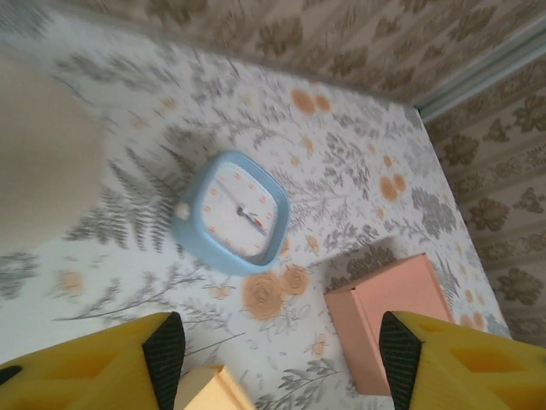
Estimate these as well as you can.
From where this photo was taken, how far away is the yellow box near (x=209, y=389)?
Looks like 20.7 centimetres.
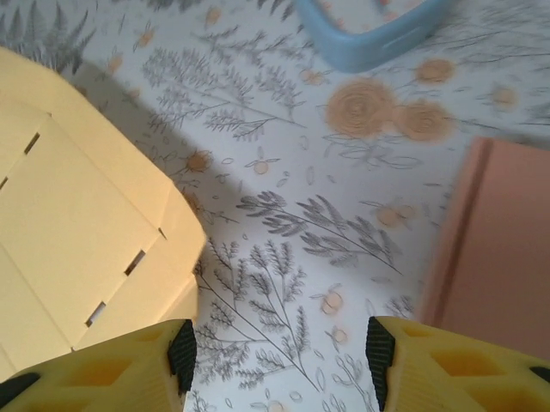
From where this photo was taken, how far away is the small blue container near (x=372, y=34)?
Looks like 20.0 centimetres.
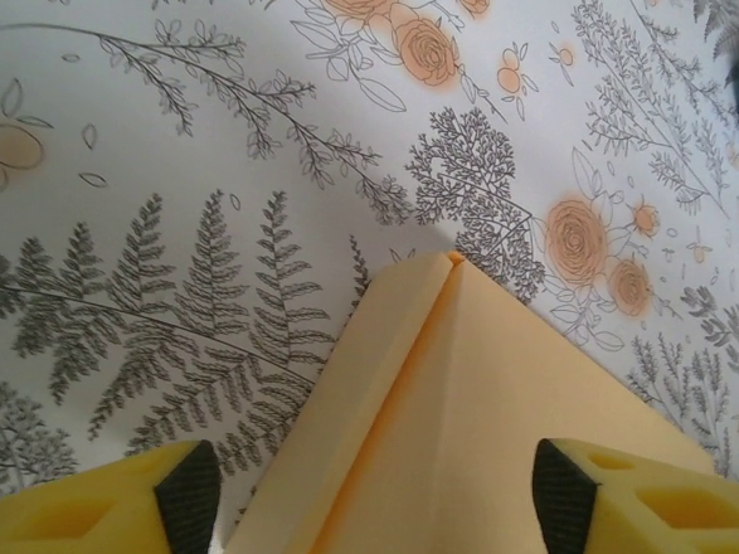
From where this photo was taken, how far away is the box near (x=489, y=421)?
Looks like 12.6 centimetres.
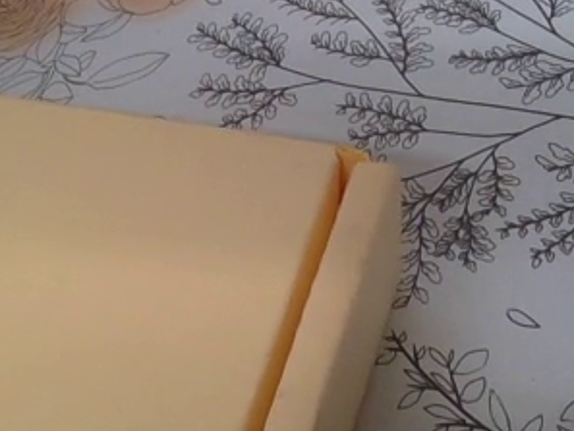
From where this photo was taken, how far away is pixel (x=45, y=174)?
Looks like 11.6 centimetres.
